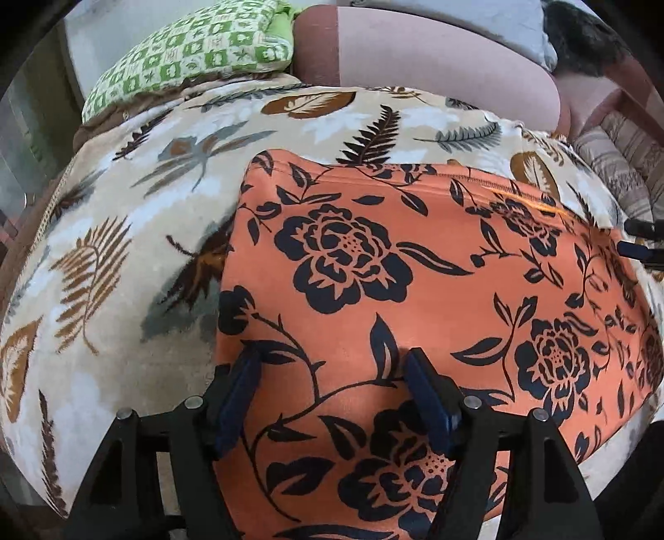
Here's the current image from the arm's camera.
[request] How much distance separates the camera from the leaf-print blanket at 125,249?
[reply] 0.17 metres
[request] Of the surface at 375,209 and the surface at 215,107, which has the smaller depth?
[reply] the surface at 375,209
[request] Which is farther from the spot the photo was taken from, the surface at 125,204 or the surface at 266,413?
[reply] the surface at 125,204
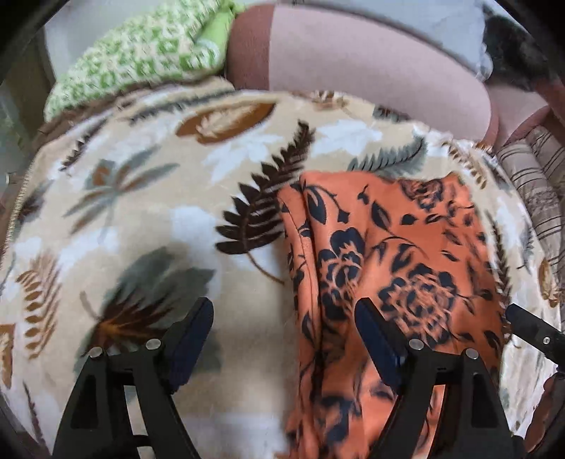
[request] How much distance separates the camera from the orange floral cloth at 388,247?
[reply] 0.15 metres
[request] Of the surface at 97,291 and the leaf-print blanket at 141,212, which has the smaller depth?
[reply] the surface at 97,291
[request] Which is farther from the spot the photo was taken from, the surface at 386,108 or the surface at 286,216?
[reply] the surface at 386,108
